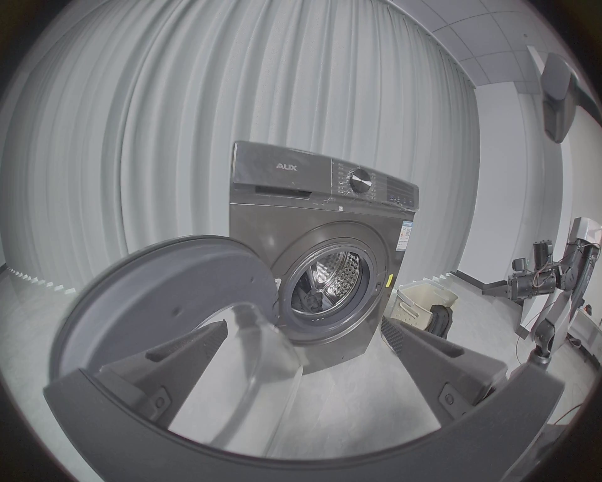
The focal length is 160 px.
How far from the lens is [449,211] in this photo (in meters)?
1.359

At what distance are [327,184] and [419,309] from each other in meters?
0.706

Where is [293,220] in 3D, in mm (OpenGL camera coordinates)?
(-16, 44, -361)

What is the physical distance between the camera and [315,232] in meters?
0.396

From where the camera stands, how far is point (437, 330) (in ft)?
1.755

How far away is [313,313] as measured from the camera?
23.22 inches

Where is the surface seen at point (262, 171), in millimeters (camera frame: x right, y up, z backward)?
(-75, 135, -301)

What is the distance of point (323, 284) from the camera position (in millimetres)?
832

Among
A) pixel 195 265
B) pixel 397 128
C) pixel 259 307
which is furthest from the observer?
pixel 397 128

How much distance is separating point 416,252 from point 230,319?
1.647m

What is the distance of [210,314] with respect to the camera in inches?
6.02

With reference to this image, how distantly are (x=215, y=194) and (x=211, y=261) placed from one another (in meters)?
0.733

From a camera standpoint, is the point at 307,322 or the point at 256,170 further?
the point at 307,322

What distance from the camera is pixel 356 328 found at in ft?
1.939

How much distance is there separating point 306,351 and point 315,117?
1.080 m

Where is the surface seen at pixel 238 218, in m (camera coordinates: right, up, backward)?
(-0.129, 0.044, -0.320)

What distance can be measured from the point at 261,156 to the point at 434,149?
161.0 cm

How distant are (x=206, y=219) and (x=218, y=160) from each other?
30.3cm

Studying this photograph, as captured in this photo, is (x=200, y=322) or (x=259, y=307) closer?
(x=200, y=322)

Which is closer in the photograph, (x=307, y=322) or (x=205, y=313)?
(x=205, y=313)

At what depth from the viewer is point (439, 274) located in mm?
1663

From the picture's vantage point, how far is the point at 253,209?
1.064ft

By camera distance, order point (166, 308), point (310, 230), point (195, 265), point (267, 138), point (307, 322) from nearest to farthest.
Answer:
1. point (166, 308)
2. point (195, 265)
3. point (310, 230)
4. point (307, 322)
5. point (267, 138)
